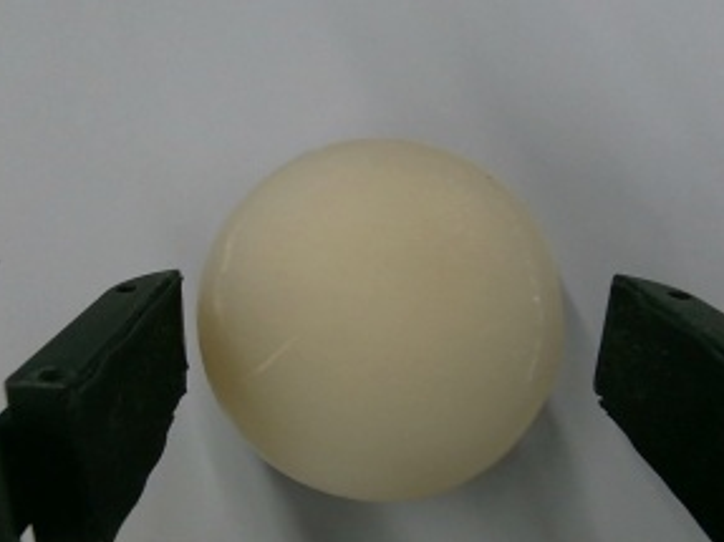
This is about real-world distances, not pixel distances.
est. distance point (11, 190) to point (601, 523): 16.0 cm
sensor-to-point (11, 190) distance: 13.5 cm
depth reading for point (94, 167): 13.6 cm
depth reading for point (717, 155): 13.4 cm
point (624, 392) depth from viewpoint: 8.8 cm
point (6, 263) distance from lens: 13.2 cm
